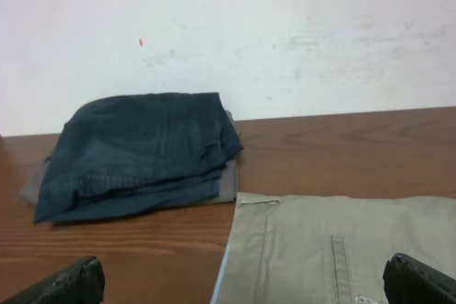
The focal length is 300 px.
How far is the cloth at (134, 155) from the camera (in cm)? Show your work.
Physical size: about 26.1 cm
Edges: (50, 161), (242, 148)
Apparent size = sqrt((242 - 50)^2 + (161 - 148)^2) = 192 px
Depth = focal length * physical size / apparent size = 300 * 26.1 / 192 = 40.8 cm
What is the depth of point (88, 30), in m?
0.513
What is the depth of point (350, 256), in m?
0.302
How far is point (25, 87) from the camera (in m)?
0.569
